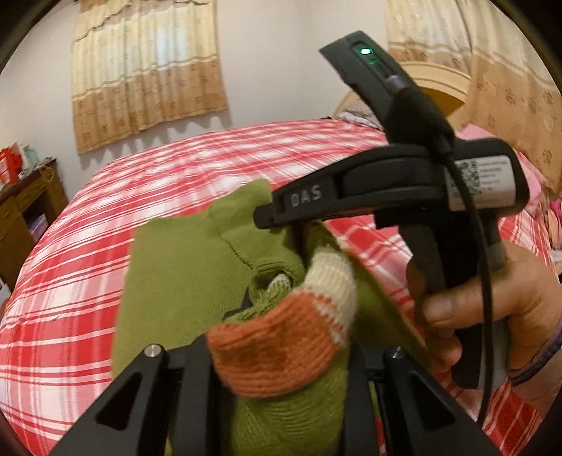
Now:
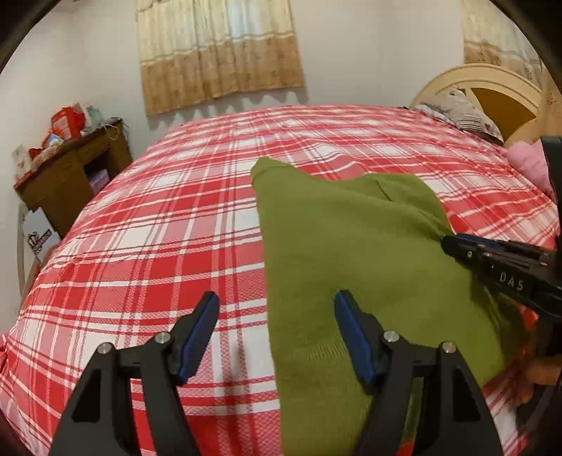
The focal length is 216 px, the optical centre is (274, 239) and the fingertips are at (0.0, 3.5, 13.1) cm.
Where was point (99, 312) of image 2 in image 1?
[45, 367]
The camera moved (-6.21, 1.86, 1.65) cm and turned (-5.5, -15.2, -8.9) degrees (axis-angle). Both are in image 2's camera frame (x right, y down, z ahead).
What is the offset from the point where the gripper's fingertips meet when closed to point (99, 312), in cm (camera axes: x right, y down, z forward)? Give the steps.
Match in image 1: (45, 367)
Lens distortion: too large to triangulate
Estimated depth ≈ 16.5 cm
Right of the camera ≈ -18.9 cm
Down from the camera ≈ 7.8 cm
From the fingertips = (right, down, depth) − fingertips = (-18.9, 7.8, 16.5) − (0.0, 3.5, 13.1) = (-18.9, 4.3, 3.4) cm
Is that point where the fingertips would close? no
